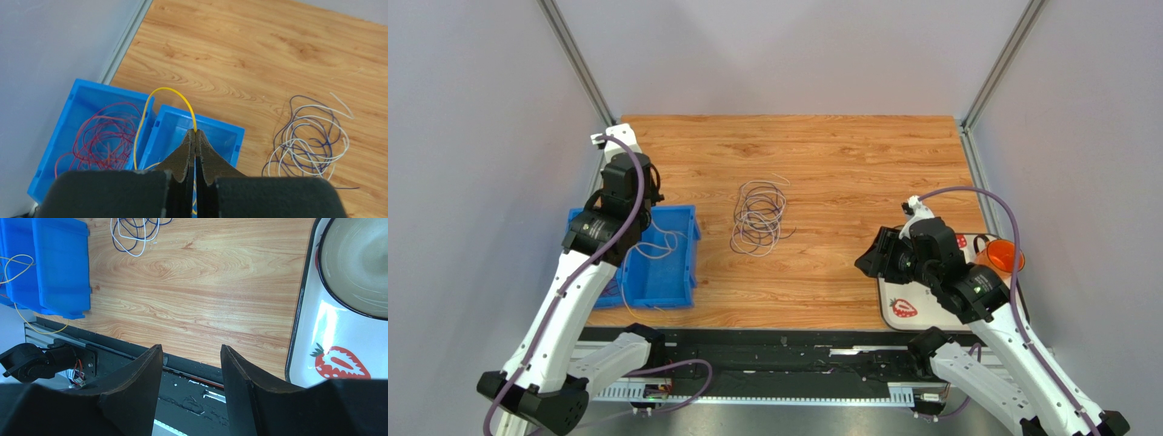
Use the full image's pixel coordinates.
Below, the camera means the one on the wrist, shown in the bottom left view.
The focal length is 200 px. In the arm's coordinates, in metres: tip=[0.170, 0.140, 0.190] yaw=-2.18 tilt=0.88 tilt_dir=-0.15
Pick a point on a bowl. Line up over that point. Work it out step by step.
Bowl: at (360, 263)
Where the gripper would land: (247, 325)
Gap right in the picture ~ 0.130 m
Gap up in the picture ~ 0.078 m
Picture right, in the arm's axes = (cos(yaw), sin(yaw)) = (cos(-2.18), sin(-2.18)) = (-0.572, -0.820)
Picture up, in the arm's axes = (-sin(yaw), cos(yaw)) = (0.820, -0.572)
Move = gap right * picture right + gap up * picture up = 0.130 * (-0.572, -0.820) + 0.078 * (0.820, -0.572) = (-0.010, -0.151) m
New position = tip + move = (0.170, 0.140) + (-0.010, -0.151) = (0.160, -0.011) m
Distance to move = sqrt((-0.010)**2 + (-0.151)**2) = 0.151 m
Lined up before moving (within 0.02 m)? 0.151 >= 0.02, so no
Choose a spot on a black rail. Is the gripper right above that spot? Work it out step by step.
Black rail: at (191, 381)
Where the gripper would land: (247, 325)
Gap right in the picture ~ -0.103 m
Gap up in the picture ~ -0.113 m
Picture right, in the arm's axes = (cos(yaw), sin(yaw)) = (cos(-2.18), sin(-2.18)) = (-0.572, -0.820)
Picture up, in the arm's axes = (-sin(yaw), cos(yaw)) = (0.820, -0.572)
Move = gap right * picture right + gap up * picture up = -0.103 * (-0.572, -0.820) + (-0.113) * (0.820, -0.572) = (-0.034, 0.149) m
New position = tip + move = (0.170, 0.140) + (-0.034, 0.149) = (0.136, 0.289) m
Distance to move = sqrt((-0.034)**2 + 0.149**2) = 0.153 m
Lined up (within 0.02 m)? 0.153 >= 0.02, so no
